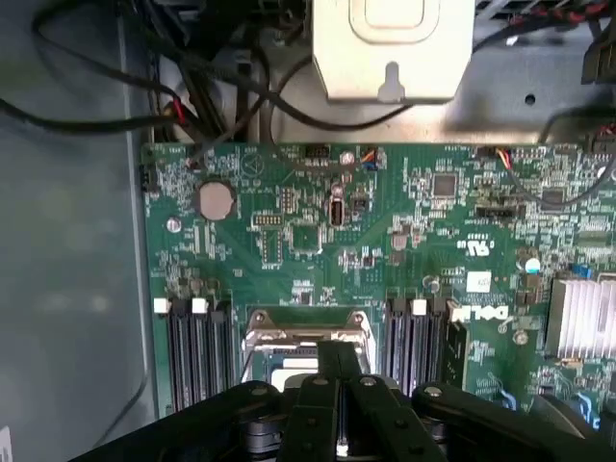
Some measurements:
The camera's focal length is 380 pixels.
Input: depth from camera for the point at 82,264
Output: 0.16 m
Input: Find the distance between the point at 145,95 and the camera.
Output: 0.21 m
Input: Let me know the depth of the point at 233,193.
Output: 0.20 m
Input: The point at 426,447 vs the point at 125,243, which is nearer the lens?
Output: the point at 426,447
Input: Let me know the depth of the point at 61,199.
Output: 0.14 m
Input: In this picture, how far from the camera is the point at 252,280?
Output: 0.21 m
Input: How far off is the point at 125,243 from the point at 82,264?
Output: 0.04 m
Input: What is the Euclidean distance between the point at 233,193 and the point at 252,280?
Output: 0.05 m
